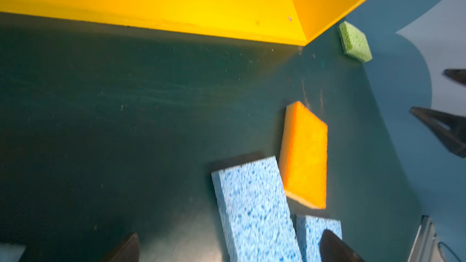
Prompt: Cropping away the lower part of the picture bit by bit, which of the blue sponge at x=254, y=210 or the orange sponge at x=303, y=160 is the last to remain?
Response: the orange sponge

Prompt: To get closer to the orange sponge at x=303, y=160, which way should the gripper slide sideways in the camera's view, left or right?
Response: right

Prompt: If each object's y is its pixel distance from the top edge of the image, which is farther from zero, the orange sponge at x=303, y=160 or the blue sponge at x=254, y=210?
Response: the blue sponge

